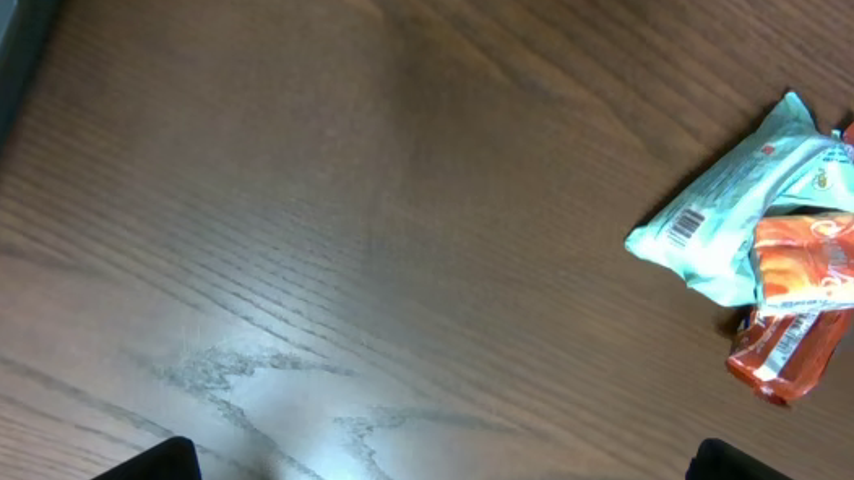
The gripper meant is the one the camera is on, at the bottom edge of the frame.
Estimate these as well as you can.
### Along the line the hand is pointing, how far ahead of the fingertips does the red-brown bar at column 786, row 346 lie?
18.2 centimetres

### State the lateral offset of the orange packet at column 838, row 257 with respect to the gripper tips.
right 20.0 centimetres

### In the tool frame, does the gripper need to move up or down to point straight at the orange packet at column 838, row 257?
down

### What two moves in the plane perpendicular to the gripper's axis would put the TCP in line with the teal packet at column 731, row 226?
right 14.9 centimetres; down 2.1 centimetres

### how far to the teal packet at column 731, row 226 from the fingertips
23.8 centimetres

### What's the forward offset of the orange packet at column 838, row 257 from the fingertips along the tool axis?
17.2 centimetres

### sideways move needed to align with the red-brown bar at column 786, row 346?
right 19.6 centimetres

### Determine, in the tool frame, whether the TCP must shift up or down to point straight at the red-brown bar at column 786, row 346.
down

